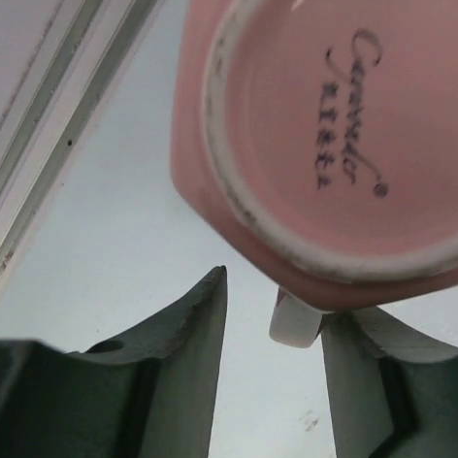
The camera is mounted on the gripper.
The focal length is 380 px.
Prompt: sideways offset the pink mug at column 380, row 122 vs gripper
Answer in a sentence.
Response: Lining my fingers up with the pink mug at column 380, row 122 takes a sideways move of 1.6 centimetres to the right.

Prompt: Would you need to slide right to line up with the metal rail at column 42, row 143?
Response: Nope

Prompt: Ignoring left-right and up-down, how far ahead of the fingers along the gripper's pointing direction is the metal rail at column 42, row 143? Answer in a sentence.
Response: For the fingertips to be even with the metal rail at column 42, row 143, the arm must advance 6.3 centimetres.

